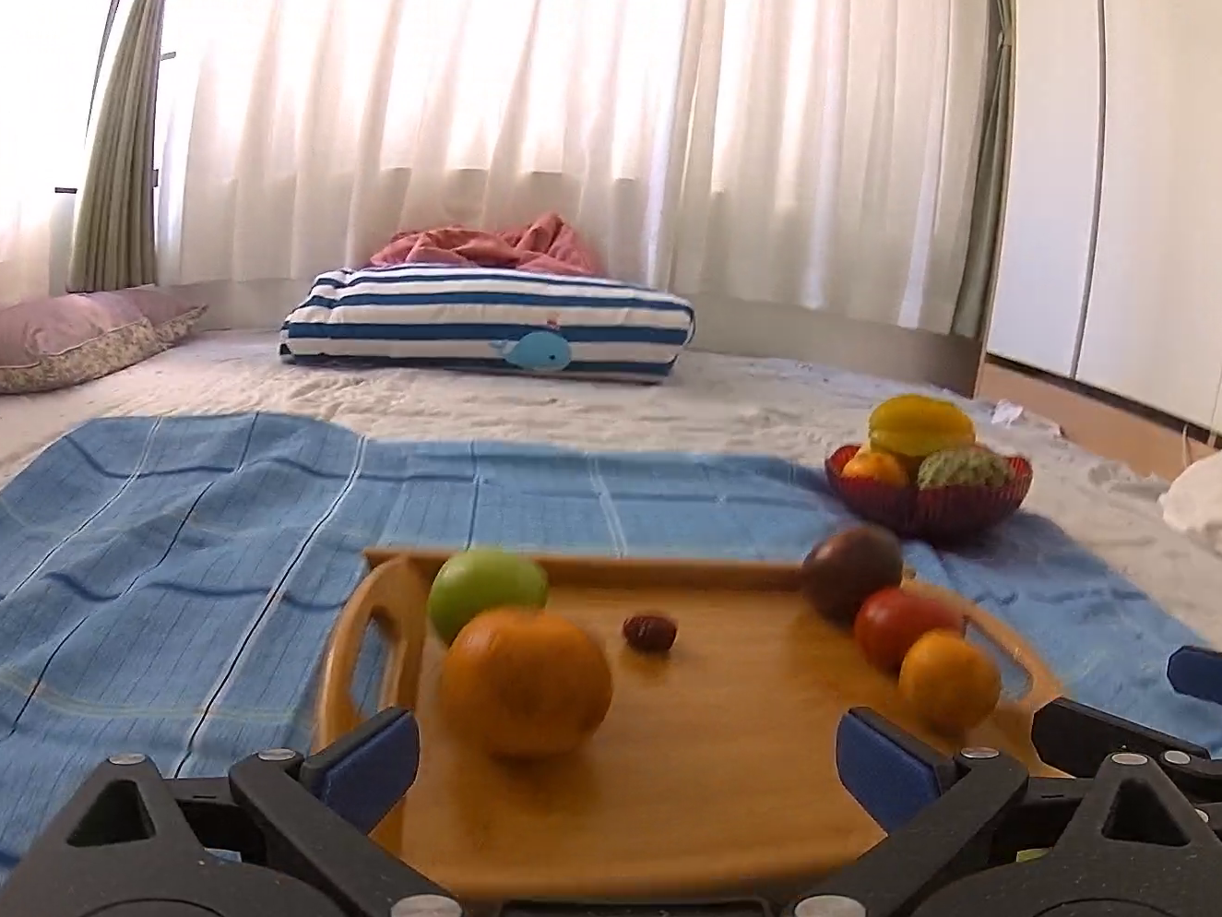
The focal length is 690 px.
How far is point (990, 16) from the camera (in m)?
1.368
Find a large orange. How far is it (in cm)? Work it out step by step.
Pixel: (525, 684)
Opposite edges: (438, 681), (612, 686)
Size in pixels = √((612 − 438)² + (686 − 681)²) = 174 px
True size ≈ 6.7 cm
Depth = focal length × true size / size in pixels = 690 × 6.7 / 174 = 26.6 cm
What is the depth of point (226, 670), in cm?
28.6
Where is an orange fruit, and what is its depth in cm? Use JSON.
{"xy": [874, 469], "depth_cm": 62.5}
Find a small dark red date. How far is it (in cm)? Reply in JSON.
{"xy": [650, 631], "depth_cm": 35.5}
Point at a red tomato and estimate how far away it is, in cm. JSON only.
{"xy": [902, 623], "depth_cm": 35.4}
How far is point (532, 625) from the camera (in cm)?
25.8
